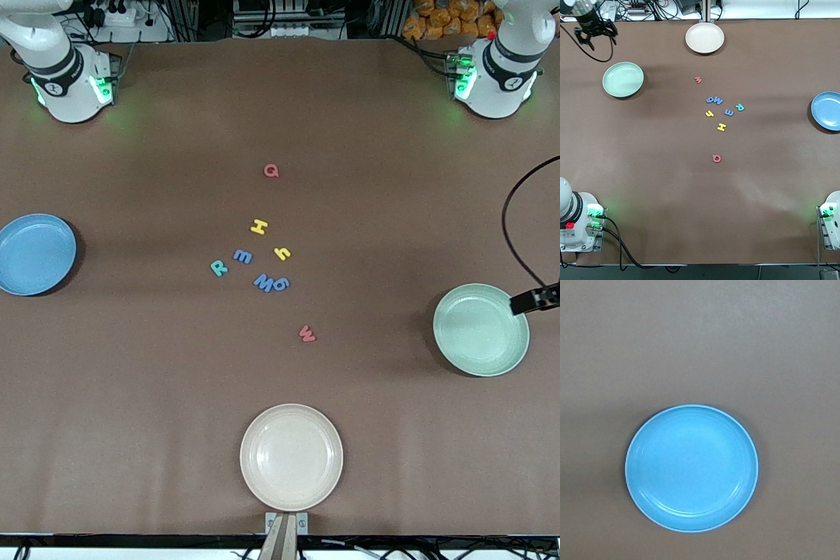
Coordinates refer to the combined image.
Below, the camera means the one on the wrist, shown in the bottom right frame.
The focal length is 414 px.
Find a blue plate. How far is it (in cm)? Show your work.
Pixel: (691, 467)
Endpoints: (624, 469), (758, 469)
Span in pixels = 758 - 624 = 134 px
Real span ≈ 19.8 cm
Depth = focal length × real span / span in pixels = 414 × 19.8 / 134 = 61.2 cm
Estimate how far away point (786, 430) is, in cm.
62.7
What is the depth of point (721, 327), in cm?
59.8
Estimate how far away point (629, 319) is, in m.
0.591
